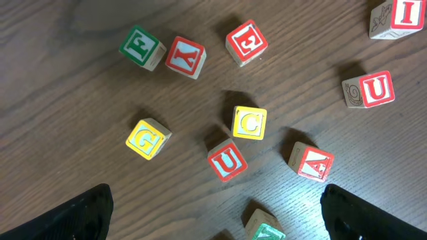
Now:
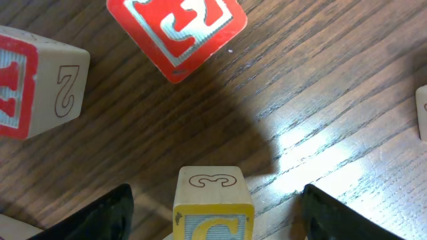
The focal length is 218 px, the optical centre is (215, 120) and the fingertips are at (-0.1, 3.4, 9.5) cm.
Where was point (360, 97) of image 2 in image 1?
[316, 83]
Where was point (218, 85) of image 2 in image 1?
[254, 71]
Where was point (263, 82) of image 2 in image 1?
[273, 72]
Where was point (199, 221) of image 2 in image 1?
[245, 115]
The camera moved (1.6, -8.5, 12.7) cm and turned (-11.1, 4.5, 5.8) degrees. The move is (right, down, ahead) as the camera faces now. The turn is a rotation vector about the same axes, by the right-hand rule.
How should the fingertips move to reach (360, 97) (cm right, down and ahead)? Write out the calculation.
In image 1: (316, 83)
Lens distortion: small
With the camera's turn undone = (316, 83) rotated by (11.1, -4.5, -5.8) degrees = (295, 30)
Disparity in y = 30 - 97 = -67 px
Pixels from centre = 30 - 120 = -90 px
Depth = (focal length × move down - pixels from centre × move ahead) / disparity = (218 × (-8.5) - (-90) × 12.7) / (-67) = (-1853 - (-1143)) / (-67) = -710 / (-67) = 10.6 cm
Right of the camera ≈ 7.2 cm
Down from the camera ≈ -1.1 cm
Offset = (right, down, depth) - fingertips = (7.2, -1.1, 10.6) - (-0.1, 3.4, 9.5) = (7.3, -4.5, 1.1) cm
Between the fingers? no
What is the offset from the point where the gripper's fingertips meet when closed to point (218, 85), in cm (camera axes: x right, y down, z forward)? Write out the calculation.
In image 1: (254, 71)
Lens distortion: small
With the camera's turn undone = (254, 71) rotated by (11.1, -4.5, -5.8) degrees = (231, 22)
Disparity in y = 22 - 85 = -63 px
Pixels from centre = 22 - 120 = -98 px
Depth = (focal length × move down - pixels from centre × move ahead) / disparity = (218 × (-8.5) - (-98) × 12.7) / (-63) = (-1853 - (-1244.6)) / (-63) = -608.4 / (-63) = 9.7 cm
Right of the camera = (x - centre x) × depth / focal length = (218 - 215) × 9.7 / 218 = 0.1 cm
Down from the camera = (y - centre y) × depth / focal length = (85 - 120) × 9.7 / 218 = -1.6 cm
Offset = (right, down, depth) - fingertips = (0.1, -1.6, 9.7) - (-0.1, 3.4, 9.5) = (0.2, -5.0, 0.2) cm
Between the fingers? no
